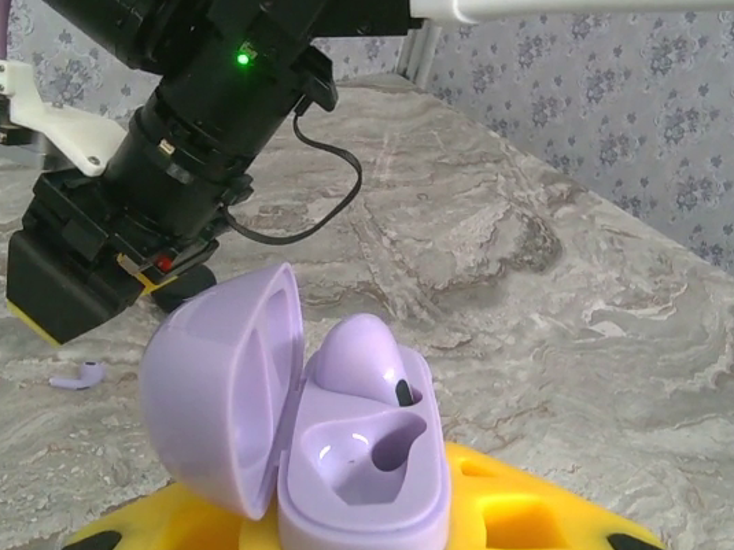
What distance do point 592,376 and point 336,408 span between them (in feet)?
1.405

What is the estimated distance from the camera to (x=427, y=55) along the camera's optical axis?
2.963ft

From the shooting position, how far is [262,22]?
0.198 m

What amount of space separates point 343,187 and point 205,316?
20.71 inches

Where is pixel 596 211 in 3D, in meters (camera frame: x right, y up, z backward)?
(0.281, 0.077, -0.665)

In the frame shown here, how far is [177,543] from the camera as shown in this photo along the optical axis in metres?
0.063

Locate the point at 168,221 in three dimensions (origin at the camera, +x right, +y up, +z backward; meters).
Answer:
(-0.097, 0.026, -0.261)

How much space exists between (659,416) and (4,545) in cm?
45.1

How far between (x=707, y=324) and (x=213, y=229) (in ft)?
1.623

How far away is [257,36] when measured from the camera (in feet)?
0.665

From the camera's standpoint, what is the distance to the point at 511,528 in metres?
0.068

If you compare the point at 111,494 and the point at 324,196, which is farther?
the point at 324,196

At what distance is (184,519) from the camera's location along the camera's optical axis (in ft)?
0.214

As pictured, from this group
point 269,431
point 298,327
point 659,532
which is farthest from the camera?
point 659,532

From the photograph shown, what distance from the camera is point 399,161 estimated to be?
65.3cm

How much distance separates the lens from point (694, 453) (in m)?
0.413

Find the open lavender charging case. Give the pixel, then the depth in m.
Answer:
[361,508], 0.057 m

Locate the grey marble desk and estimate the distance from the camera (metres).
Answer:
(526, 288), 0.520 metres

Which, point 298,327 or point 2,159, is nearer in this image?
point 298,327
